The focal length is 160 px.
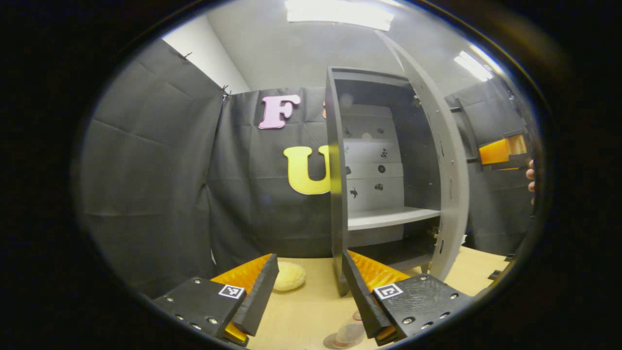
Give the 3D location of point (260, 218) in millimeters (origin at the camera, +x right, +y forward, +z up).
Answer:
(-269, 772, -261)

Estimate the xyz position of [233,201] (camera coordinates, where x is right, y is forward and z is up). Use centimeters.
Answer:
(-42.8, 76.9, -15.8)

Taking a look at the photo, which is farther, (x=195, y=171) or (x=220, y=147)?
(x=220, y=147)

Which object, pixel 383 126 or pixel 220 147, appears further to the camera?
pixel 220 147

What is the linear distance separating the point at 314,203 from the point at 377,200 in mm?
317

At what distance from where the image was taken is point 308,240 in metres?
0.766

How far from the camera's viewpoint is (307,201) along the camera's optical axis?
0.785m

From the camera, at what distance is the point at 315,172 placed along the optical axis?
2.666ft

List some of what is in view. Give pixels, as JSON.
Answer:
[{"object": "pale wooden tabletop", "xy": [311, 311]}, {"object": "bottle", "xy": [347, 335]}, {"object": "cabinet door", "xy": [449, 195]}, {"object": "small grey cabinet", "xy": [337, 184]}]

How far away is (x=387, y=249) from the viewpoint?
528 mm

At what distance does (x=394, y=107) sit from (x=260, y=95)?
926 mm

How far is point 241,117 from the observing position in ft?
2.960

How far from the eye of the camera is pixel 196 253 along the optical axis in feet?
1.760

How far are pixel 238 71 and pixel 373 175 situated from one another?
7.816ft

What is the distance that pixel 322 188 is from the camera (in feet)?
2.576

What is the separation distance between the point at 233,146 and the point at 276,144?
267mm

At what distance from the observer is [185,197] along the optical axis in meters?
0.575

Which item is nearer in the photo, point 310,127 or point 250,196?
point 250,196
